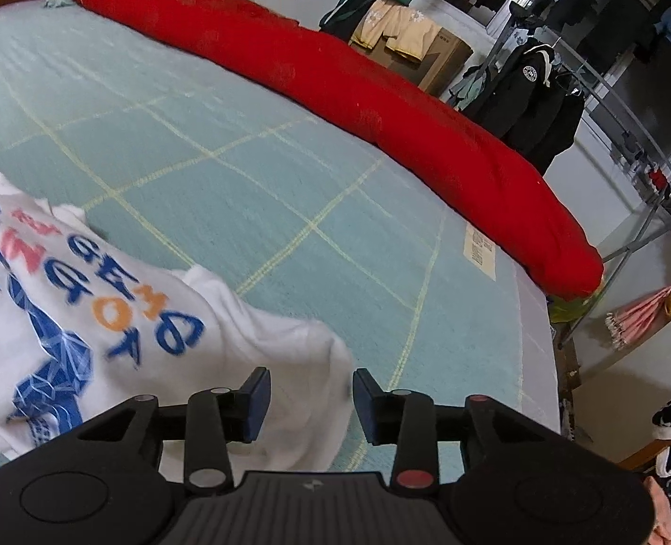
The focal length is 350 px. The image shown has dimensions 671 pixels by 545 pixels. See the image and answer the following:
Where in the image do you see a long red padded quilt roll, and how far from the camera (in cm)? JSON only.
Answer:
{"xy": [372, 94], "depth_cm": 61.1}

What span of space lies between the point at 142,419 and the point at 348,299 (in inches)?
11.06

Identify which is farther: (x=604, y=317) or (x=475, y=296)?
(x=604, y=317)

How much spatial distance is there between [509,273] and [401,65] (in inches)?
53.50

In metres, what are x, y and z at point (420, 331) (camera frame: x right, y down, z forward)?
(0.092, 0.063, 0.368)

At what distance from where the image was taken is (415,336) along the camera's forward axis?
360mm

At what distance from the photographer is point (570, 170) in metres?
1.892

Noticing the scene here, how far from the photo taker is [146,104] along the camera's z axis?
1.342ft

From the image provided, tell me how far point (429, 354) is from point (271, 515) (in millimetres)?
332

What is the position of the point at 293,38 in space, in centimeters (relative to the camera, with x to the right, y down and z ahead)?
(-8.5, -53.0, 65.9)

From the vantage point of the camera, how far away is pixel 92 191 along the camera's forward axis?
0.267 metres

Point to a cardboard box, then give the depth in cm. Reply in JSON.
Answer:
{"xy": [438, 61], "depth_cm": 146.5}

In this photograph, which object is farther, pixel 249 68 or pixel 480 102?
pixel 480 102

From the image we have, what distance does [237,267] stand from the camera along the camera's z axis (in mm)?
300

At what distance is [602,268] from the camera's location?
0.615 meters

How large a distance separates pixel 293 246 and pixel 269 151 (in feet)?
0.593

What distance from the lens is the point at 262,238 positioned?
33.9 centimetres

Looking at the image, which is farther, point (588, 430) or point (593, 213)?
point (593, 213)

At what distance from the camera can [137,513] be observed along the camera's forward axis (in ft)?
0.131
